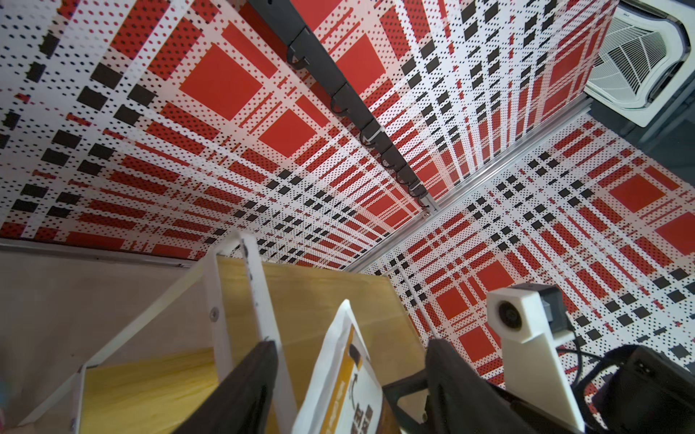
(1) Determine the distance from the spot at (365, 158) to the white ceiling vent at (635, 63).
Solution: 2430 millimetres.
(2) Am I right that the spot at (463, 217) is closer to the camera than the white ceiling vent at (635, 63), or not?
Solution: Yes.
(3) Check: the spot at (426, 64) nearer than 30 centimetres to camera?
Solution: No.
